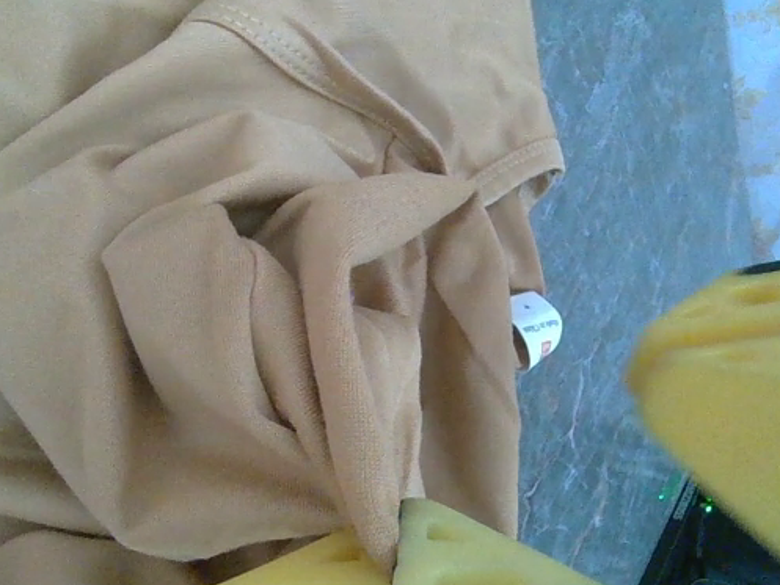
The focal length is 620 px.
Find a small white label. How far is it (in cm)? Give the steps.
Position in the image: (537, 322)
Edge pixels: (532, 293), (542, 356)
Apparent size = √((542 - 532)² + (356 - 293)²) = 64 px
True size ≈ 2.6 cm
Distance = focal length × true size / apparent size = 620 × 2.6 / 64 = 25.2 cm
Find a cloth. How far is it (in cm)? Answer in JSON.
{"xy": [240, 259], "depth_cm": 10.3}
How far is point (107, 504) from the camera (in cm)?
11.0
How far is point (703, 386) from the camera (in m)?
0.106
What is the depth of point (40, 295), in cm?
11.3
